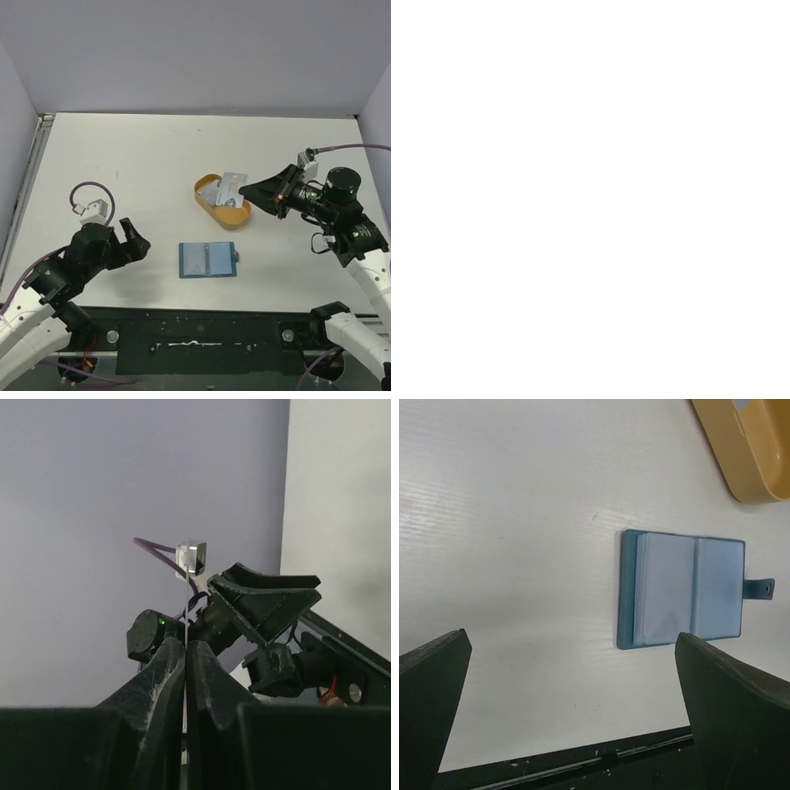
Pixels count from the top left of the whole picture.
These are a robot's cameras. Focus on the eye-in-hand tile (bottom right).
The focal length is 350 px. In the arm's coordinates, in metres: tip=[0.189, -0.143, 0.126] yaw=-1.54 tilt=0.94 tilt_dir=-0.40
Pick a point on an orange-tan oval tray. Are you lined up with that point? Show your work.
Orange-tan oval tray: pixel (768, 460)
Spot straight below the gripper: (497, 611)
Gap right in the picture ≈ 0.300 m
Gap up in the picture ≈ 0.153 m
Picture right, in the arm's axes = (cos(yaw), sin(yaw)) = (cos(-1.54), sin(-1.54)) = (0.031, -1.000)
Picture up, in the arm's axes = (-sin(yaw), cos(yaw)) = (1.000, 0.031)
Move = gap right · picture right + gap up · picture up = 0.300 · (0.031, -1.000) + 0.153 · (1.000, 0.031) = (0.162, -0.295) m
Goal = tip + move = (0.189, -0.143) + (0.162, -0.295) = (0.351, -0.438) m
Distance to move = √(0.162² + (-0.295)²) = 0.337 m
Lined up (within 0.02 m)? 0.337 ≥ 0.02, so no
